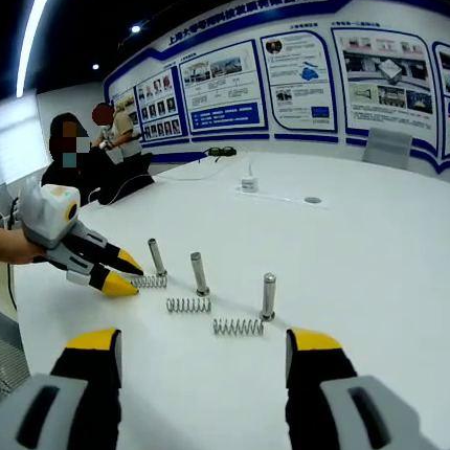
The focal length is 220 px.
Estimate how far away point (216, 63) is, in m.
2.087
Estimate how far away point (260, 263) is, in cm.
30.4
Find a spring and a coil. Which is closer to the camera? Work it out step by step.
Spring: pixel (181, 305), depth ≈ 25.3 cm
Coil: pixel (149, 280), depth ≈ 30.3 cm
Comparison: 25.3 < 30.3
Closer: spring
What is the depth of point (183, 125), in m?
2.930
